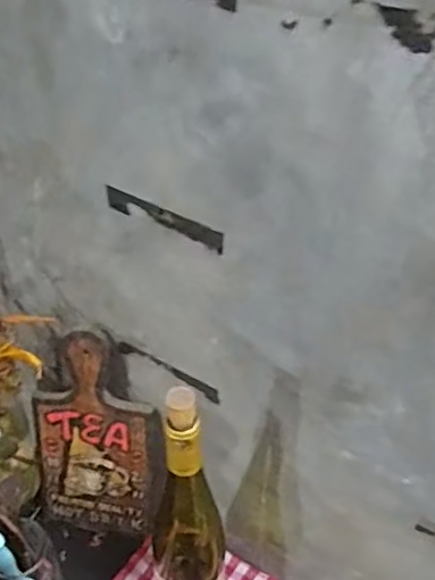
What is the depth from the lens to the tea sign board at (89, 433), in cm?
77.7
